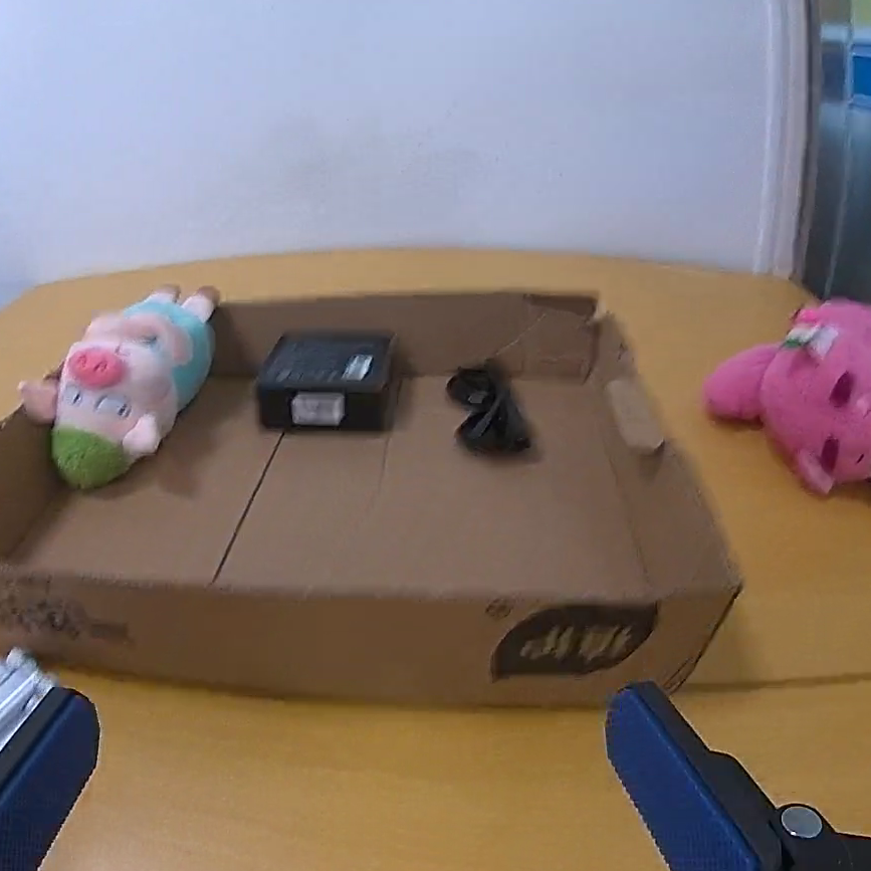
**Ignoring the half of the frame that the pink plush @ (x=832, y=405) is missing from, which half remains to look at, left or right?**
right

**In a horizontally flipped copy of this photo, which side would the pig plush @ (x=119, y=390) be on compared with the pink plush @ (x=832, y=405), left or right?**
right

